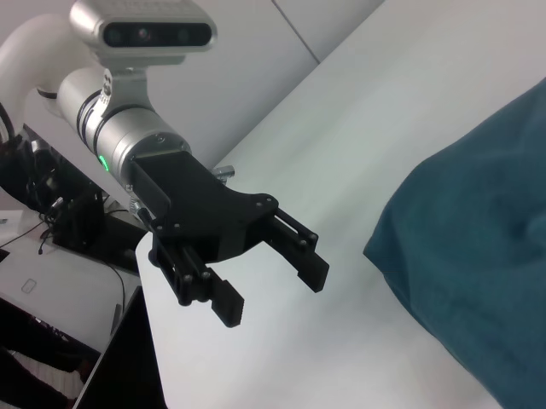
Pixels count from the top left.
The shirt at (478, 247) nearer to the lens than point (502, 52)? yes
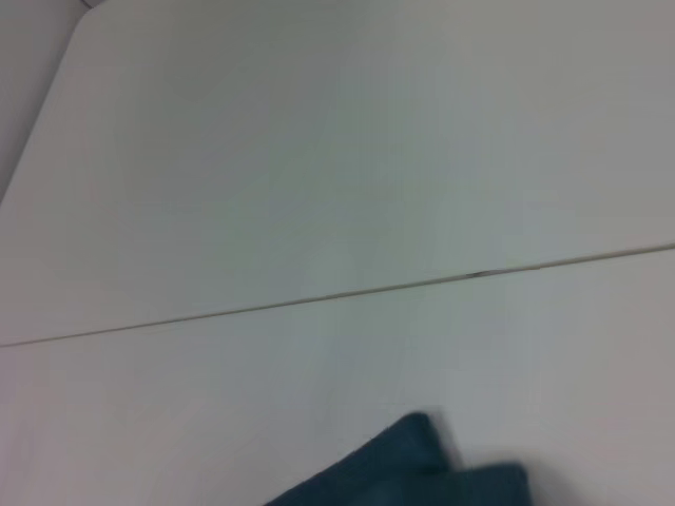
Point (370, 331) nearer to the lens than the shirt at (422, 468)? no
